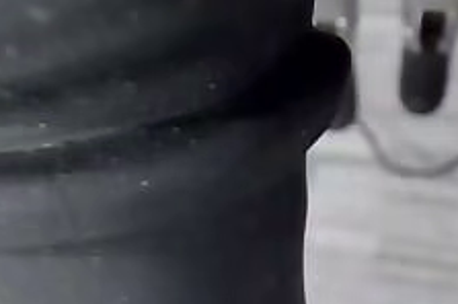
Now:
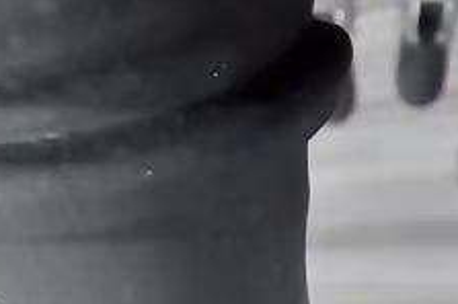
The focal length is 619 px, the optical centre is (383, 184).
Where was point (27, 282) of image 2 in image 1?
on the gripper
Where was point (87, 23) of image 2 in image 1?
on the gripper
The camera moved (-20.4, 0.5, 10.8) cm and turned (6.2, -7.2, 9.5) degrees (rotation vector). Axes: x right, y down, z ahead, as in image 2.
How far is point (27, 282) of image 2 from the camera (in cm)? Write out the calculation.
In image 1: it moves with the camera, so can't triangulate
Depth ≈ 6.2 cm
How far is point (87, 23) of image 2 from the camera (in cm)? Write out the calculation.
In image 1: it moves with the camera, so can't triangulate
Depth ≈ 5.0 cm
